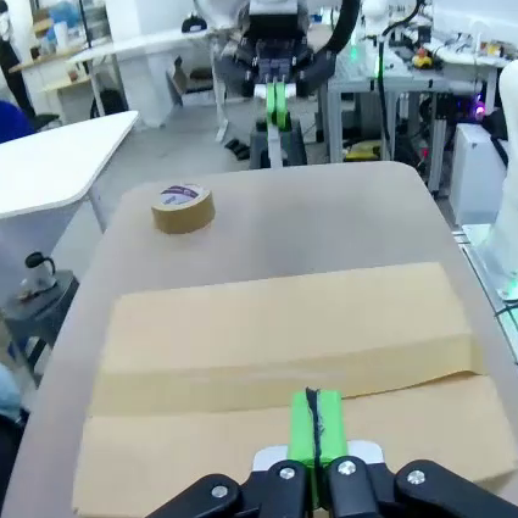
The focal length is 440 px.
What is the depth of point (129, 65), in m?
3.34
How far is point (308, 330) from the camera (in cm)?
41.4
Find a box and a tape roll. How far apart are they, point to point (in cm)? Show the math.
Box: at (288, 362), depth: about 38.7 cm
Tape roll: at (184, 209), depth: about 70.2 cm
Difference in the image plane: about 25.9 cm
Depth difference = 70.2 - 38.7 = 31.5 cm
Distance = sqrt(difference in the image plane^2 + depth difference^2) = sqrt(25.9^2 + 31.5^2) = 40.8 cm
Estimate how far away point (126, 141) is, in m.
3.60
